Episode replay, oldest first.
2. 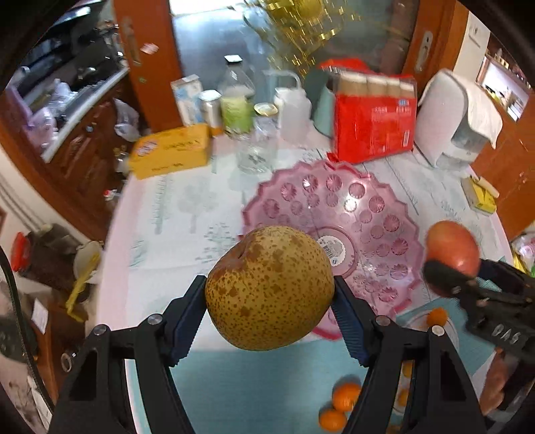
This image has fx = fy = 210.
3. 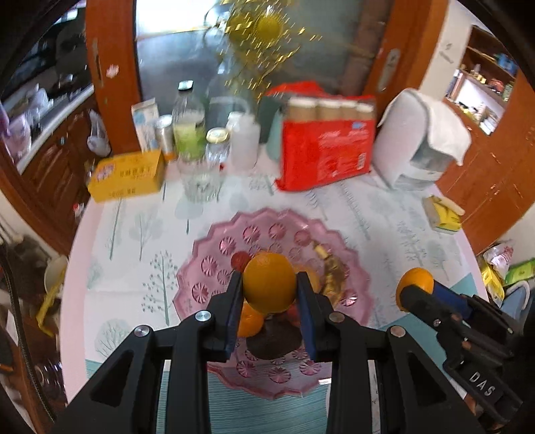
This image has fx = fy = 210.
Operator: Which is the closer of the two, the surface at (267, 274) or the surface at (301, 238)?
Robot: surface at (267, 274)
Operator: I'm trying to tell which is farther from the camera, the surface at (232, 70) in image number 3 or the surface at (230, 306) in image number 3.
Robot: surface at (232, 70) in image number 3
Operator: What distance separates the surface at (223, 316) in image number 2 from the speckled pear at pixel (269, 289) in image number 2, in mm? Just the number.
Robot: 26
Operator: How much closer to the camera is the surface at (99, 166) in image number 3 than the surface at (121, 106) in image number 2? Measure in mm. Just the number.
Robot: 724
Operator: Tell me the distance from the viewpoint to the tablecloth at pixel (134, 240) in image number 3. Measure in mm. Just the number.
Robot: 334
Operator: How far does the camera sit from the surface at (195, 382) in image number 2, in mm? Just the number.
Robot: 218
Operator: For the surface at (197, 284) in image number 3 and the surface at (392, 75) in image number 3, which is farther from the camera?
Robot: surface at (392, 75) in image number 3
